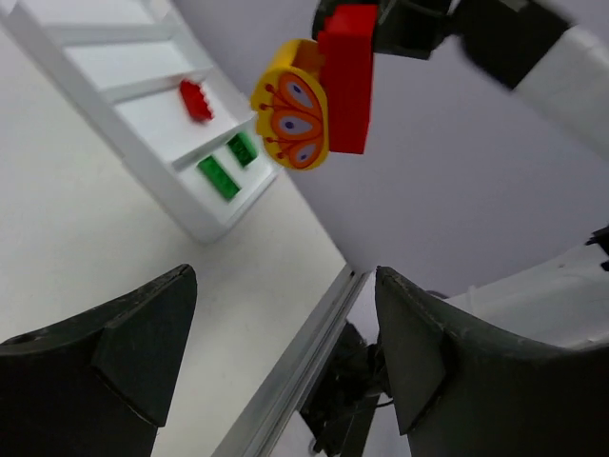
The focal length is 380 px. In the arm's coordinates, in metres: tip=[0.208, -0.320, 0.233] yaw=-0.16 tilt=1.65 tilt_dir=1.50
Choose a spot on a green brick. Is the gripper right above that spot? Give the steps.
Green brick: at (207, 166)
Going straight down, the gripper lands at: (44, 411)
Gap right in the picture ~ 0.049 m
Gap up in the picture ~ 0.332 m
Picture right, in the arm's axes = (cos(yaw), sin(yaw)) = (cos(-0.16), sin(-0.16)) = (0.987, -0.159)
Picture up, in the arm's axes = (-sin(yaw), cos(yaw)) = (0.159, 0.987)
Move = gap right * picture right + gap up * picture up = 0.049 * (0.987, -0.159) + 0.332 * (0.159, 0.987) = (0.101, 0.320) m
Target = tip + move = (0.208, -0.320) + (0.101, 0.320) = (0.309, 0.000) m
Length of the move = sqrt(0.101**2 + 0.320**2) = 0.336 m
Lined up (within 0.02 m)? 0.336 >= 0.02, so no
